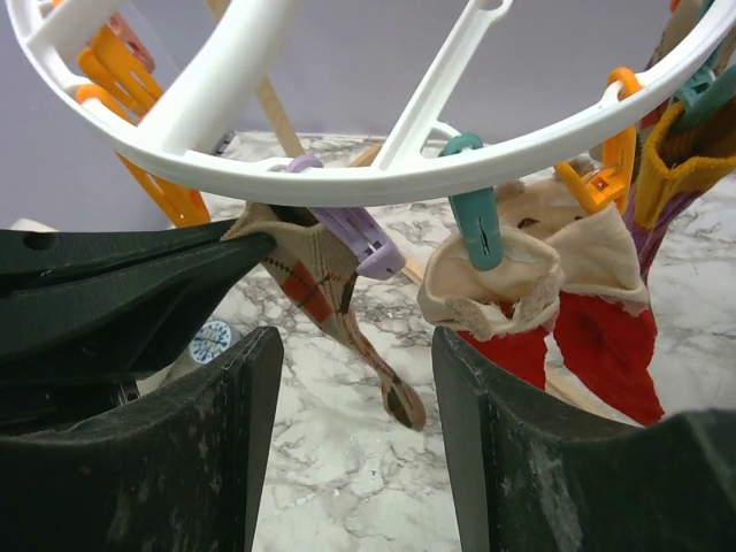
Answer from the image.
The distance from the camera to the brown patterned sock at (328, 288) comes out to 0.20 meters.
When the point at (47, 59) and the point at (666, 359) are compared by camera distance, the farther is the point at (666, 359).
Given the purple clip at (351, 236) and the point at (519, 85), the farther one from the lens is the point at (519, 85).
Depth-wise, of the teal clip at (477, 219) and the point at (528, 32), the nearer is the teal clip at (477, 219).
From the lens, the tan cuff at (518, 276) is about 0.19 meters away.
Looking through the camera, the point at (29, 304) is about 0.14 meters away.
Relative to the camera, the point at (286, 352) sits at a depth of 0.61 meters.
